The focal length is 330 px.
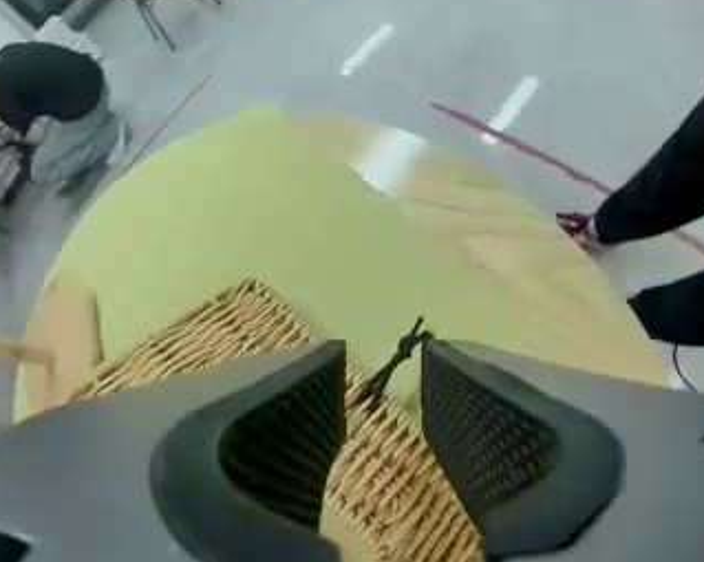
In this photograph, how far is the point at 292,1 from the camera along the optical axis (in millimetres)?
1371

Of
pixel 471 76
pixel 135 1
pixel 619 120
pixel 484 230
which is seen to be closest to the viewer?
pixel 484 230

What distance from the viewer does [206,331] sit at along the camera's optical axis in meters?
0.213

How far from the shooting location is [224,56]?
1458 millimetres

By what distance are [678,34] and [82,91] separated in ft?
8.712

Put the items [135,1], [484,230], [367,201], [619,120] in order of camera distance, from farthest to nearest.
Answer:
[135,1] → [619,120] → [367,201] → [484,230]

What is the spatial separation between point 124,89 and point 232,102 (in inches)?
44.87

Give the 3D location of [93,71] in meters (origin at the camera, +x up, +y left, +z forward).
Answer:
(0.941, 1.345, 1.233)

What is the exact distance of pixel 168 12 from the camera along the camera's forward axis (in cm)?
184.8

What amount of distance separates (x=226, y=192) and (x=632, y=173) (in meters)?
1.092

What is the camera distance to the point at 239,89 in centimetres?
135.4

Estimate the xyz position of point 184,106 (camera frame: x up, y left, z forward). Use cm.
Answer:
(84.5, 89.5, 147.0)

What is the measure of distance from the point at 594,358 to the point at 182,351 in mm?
233

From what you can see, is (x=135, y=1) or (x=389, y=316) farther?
(x=135, y=1)

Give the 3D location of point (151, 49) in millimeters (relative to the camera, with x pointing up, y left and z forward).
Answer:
(1510, 1475, 1779)

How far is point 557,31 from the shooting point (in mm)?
871

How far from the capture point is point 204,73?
1.481m

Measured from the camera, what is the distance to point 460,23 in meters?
1.015

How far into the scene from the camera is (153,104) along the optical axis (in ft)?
5.194

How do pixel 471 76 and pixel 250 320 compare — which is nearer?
pixel 250 320

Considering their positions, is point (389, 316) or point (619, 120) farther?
point (619, 120)

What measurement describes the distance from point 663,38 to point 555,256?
57.94 inches

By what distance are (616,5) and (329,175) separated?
61.92 inches
